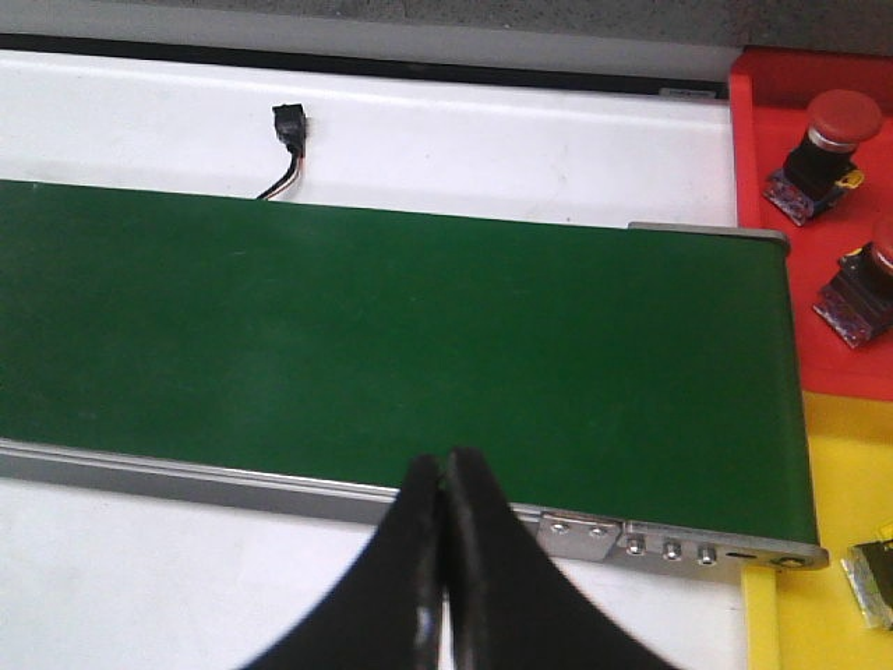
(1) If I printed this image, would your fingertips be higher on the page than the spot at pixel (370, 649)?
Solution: Yes.
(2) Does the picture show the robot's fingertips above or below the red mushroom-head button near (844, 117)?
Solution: In the picture, the robot's fingertips are below the red mushroom-head button near (844, 117).
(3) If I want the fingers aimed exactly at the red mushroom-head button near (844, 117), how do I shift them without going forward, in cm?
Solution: 21.4 cm to the right and 4.1 cm up, roughly.
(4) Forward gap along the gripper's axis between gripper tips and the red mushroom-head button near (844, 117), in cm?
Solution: Looks like 29.5 cm.
